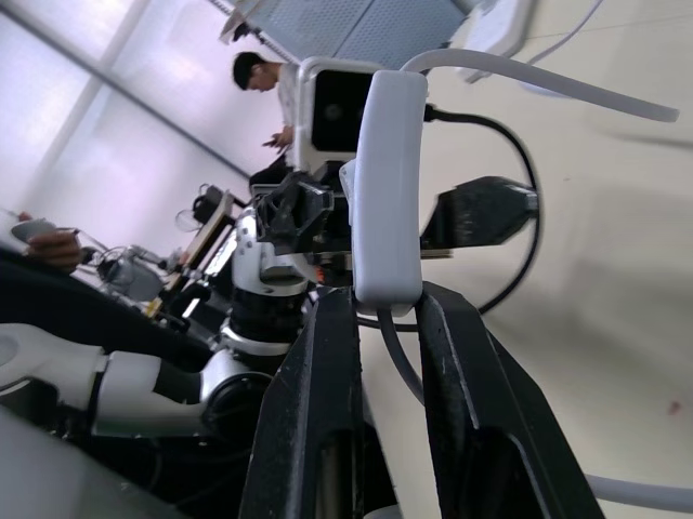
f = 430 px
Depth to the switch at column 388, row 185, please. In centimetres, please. 9.4 centimetres.
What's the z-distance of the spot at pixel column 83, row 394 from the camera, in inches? 12.5 inches.
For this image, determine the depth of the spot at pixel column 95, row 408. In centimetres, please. 32.4 centimetres.
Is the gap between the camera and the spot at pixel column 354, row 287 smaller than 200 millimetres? Yes.
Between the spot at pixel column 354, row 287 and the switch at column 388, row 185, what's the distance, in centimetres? 2.3 centimetres.
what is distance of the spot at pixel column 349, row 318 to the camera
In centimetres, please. 7.9 centimetres.
